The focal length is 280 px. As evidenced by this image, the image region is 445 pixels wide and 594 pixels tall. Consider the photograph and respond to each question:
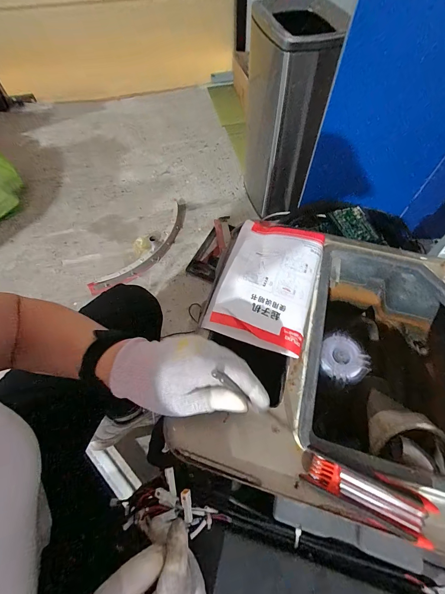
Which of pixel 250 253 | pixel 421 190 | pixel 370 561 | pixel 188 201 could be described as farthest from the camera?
pixel 188 201

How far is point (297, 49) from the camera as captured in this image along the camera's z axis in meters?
0.686

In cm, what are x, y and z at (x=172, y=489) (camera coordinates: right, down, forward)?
(-5.1, 19.5, 30.5)

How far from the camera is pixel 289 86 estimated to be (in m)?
0.786

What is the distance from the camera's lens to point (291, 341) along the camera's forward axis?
36.8 centimetres

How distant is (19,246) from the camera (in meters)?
1.231

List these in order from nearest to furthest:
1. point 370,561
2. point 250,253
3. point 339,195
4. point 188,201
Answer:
point 370,561 → point 250,253 → point 339,195 → point 188,201

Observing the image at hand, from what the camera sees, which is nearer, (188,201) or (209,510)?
(209,510)

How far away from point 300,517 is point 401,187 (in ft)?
3.698

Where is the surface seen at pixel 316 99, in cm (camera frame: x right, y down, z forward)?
(30.5, -63.5, 85.9)

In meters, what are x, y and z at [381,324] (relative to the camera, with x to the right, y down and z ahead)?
(0.370, 0.062, 0.651)

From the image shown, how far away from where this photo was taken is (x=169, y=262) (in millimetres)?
1167

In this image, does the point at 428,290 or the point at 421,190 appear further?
the point at 421,190

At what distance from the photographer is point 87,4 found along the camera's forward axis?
1281 mm

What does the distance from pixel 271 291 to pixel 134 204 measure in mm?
1136

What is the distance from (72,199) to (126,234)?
380mm

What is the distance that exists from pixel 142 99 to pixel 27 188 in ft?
2.960

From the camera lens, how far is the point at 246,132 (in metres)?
1.436

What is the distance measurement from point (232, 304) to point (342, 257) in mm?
213

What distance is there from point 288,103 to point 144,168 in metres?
0.878

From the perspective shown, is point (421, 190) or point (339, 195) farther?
point (339, 195)

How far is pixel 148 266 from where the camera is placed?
113.9cm

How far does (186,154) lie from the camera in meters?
1.499
